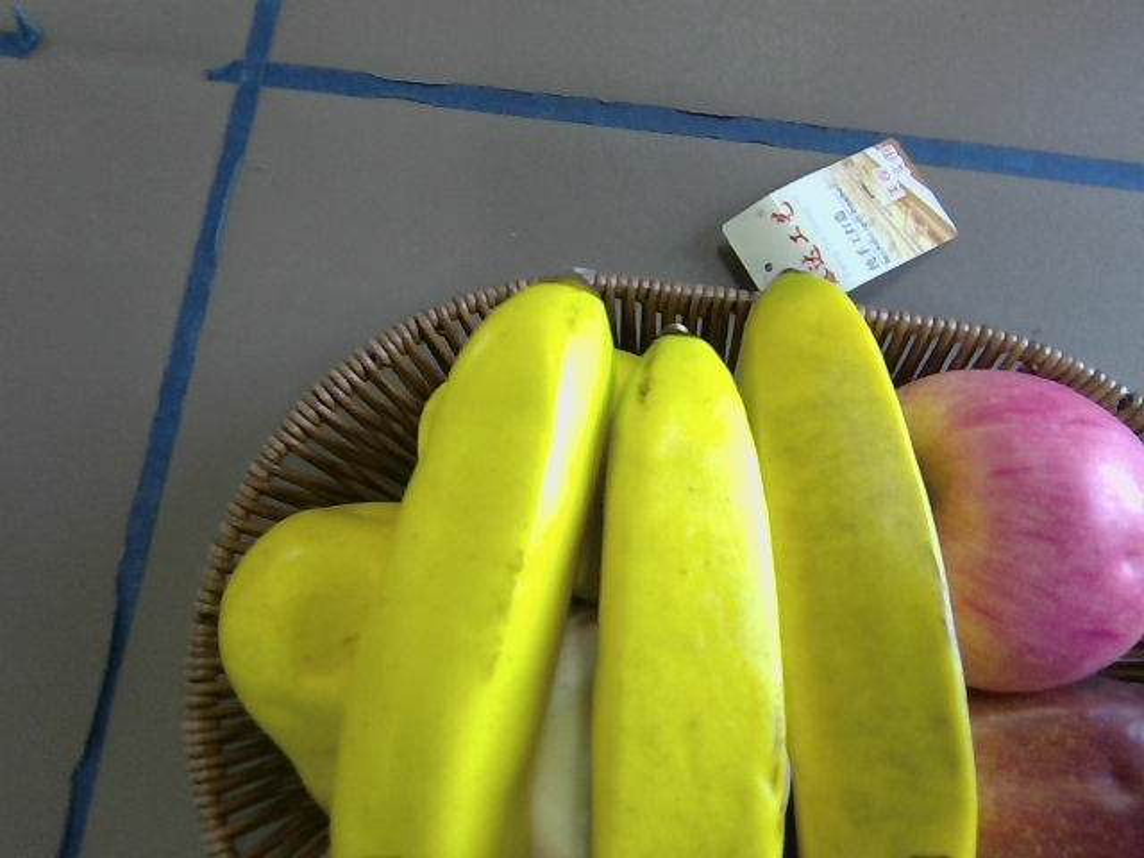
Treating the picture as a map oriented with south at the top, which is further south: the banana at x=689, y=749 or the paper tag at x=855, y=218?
The paper tag
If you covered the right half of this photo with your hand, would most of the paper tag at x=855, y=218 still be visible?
No
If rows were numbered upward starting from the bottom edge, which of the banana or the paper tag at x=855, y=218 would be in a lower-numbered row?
The banana
